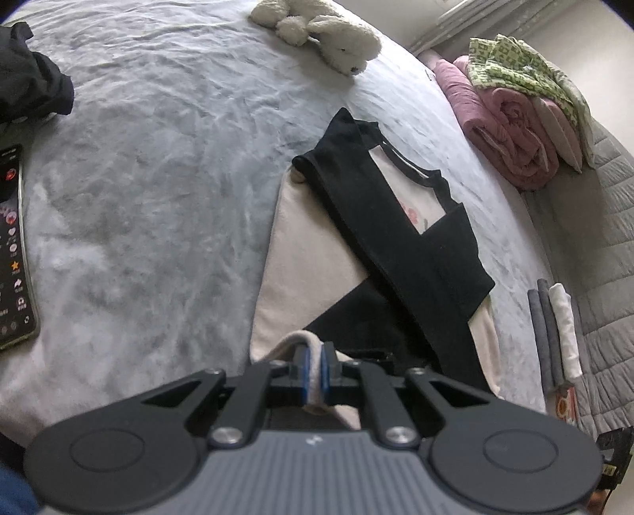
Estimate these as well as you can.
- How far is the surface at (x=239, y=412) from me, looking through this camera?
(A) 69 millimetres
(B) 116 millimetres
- A
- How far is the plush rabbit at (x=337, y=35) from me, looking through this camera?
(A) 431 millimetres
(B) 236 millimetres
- A
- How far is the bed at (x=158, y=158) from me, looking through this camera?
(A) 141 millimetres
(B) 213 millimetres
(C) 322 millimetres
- B
